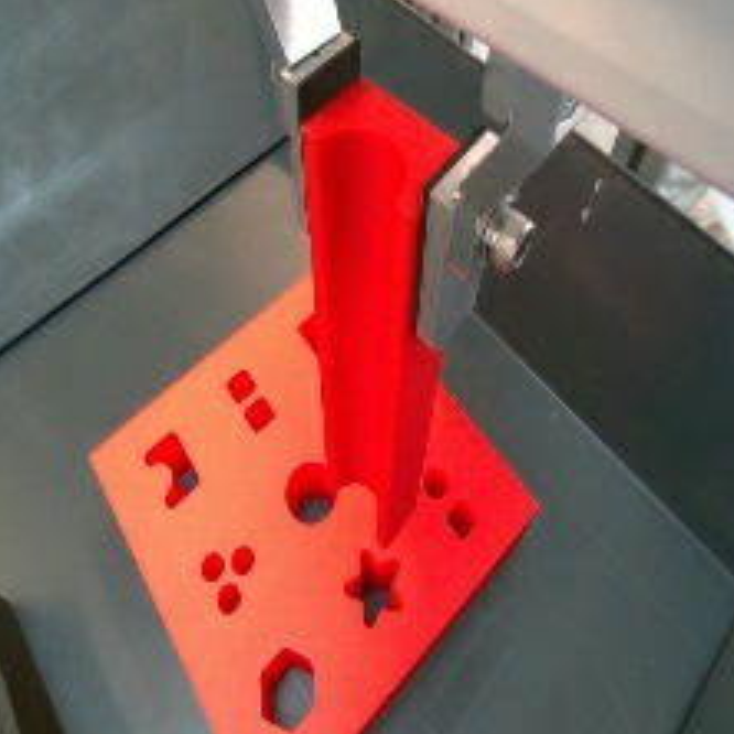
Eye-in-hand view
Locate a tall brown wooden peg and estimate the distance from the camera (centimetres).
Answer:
No tall brown wooden peg in view.
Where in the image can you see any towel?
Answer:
Towel not visible.
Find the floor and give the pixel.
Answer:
305,504
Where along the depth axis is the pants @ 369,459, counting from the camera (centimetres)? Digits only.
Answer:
Not found.
